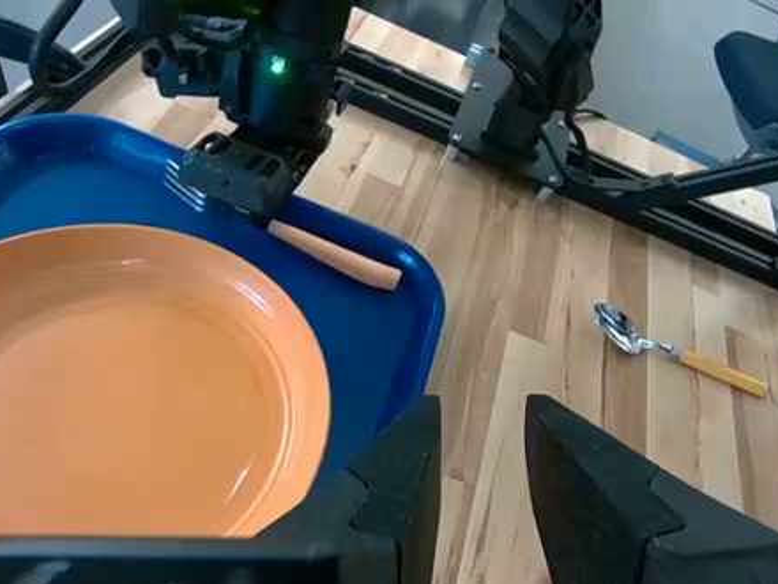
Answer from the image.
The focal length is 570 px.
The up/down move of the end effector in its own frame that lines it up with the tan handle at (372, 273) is 6.4 centimetres down.
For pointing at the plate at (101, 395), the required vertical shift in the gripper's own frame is down.
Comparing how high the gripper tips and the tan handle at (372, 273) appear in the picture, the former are lower.
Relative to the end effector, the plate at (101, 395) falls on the left.
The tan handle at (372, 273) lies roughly 36.5 centimetres from the fingertips.
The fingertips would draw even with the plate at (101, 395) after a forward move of 21.5 centimetres.
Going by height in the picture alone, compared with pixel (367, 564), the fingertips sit higher.
